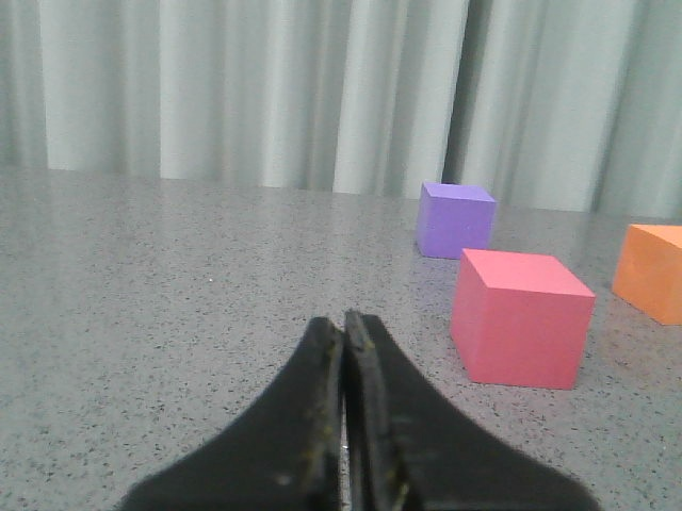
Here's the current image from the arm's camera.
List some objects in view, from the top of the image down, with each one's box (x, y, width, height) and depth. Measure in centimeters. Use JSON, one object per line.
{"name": "white curtain", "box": [0, 0, 682, 216], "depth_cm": 70.0}
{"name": "purple block", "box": [417, 182, 80, 77], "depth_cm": 48.7}
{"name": "orange block", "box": [613, 225, 69, 100], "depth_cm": 41.7}
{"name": "pink block", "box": [451, 249, 145, 140], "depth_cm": 29.0}

